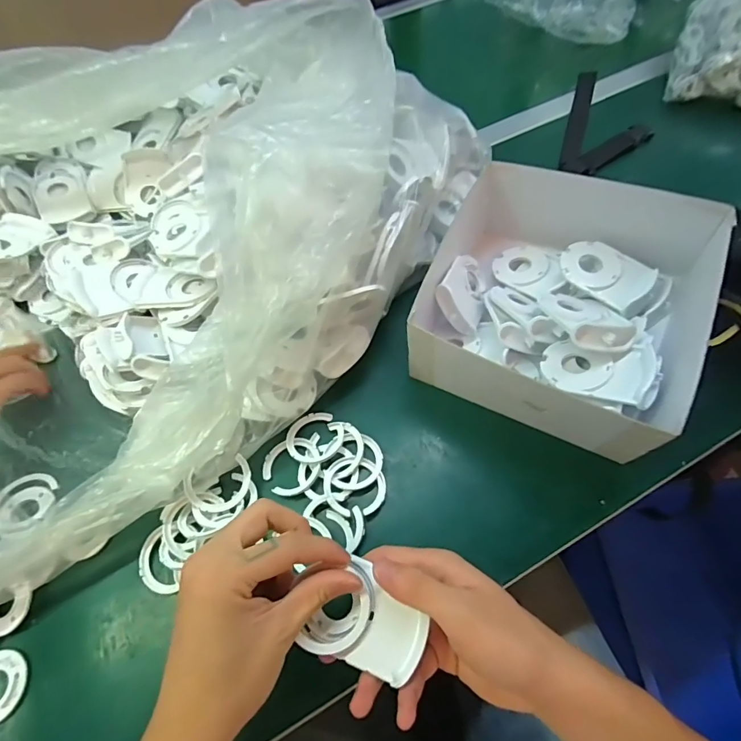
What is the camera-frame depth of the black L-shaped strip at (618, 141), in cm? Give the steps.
Opposite edges: (593, 71), (593, 175)
Actual size across the view ≈ 14.1 cm
Apparent size = 175 - 71 = 104 px
Focal length ≈ 440 px
Depth = focal length × actual size / apparent size = 440 × 14.1 / 104 = 59.7 cm
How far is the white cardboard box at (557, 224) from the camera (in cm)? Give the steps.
Opposite edges: (420, 285), (707, 351)
Actual size across the view ≈ 26.1 cm
Apparent size = √((707 - 420)² + (351 - 285)²) = 294 px
Depth = focal length × actual size / apparent size = 440 × 26.1 / 294 = 39.1 cm
